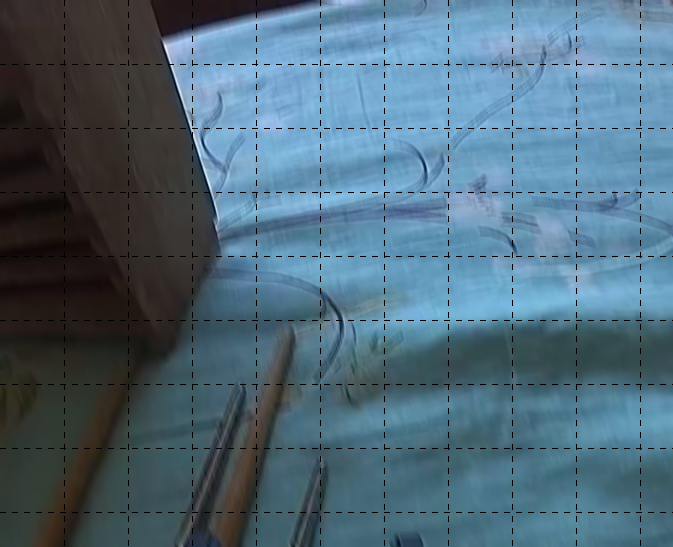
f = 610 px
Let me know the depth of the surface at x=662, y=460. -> 13.2 centimetres
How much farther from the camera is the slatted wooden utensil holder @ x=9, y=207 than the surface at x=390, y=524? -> 2.6 centimetres
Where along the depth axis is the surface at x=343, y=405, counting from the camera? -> 16.3 centimetres
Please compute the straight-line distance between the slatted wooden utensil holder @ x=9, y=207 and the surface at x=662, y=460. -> 19.1 centimetres
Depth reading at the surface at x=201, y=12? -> 114.2 centimetres
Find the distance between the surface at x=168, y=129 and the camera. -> 19.0 centimetres
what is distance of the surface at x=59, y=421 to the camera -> 17.6 centimetres
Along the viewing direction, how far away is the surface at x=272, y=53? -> 38.1 centimetres
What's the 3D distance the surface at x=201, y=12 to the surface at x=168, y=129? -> 109.2 centimetres
